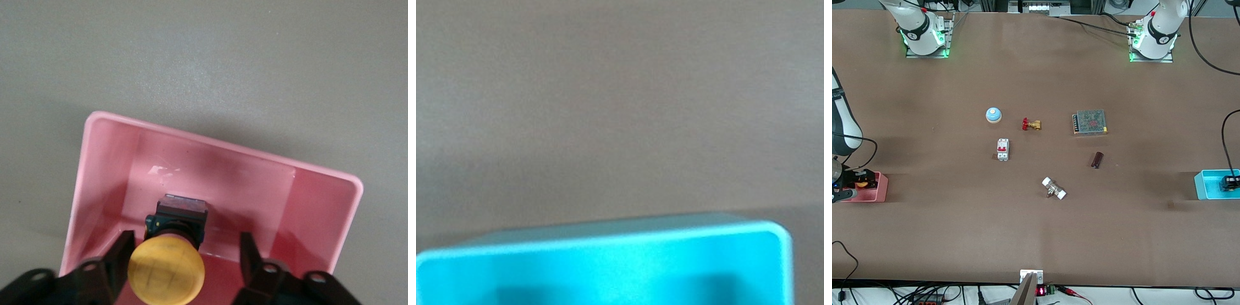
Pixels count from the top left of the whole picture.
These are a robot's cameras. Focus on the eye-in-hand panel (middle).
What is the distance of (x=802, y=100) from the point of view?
239mm

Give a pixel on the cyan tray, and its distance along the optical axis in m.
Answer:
(741, 279), 0.233 m

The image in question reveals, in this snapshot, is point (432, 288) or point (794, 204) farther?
point (794, 204)

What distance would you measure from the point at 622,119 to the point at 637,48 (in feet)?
0.117

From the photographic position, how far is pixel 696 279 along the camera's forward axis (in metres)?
0.241

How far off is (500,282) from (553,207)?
49 mm

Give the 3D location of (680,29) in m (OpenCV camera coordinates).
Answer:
(0.029, -0.059, 0.239)

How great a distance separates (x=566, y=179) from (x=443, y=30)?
0.311ft

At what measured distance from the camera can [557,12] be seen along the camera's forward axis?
0.788 ft

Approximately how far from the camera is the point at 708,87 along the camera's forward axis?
24.0cm

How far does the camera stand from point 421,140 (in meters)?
0.244

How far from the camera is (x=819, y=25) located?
0.779 feet

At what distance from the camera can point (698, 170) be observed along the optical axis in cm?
24.1

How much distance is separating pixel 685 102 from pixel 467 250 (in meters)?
0.126

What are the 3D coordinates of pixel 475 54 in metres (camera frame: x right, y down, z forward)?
(-0.072, -0.048, 0.242)

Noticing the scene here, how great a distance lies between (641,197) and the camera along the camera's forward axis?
0.242 meters
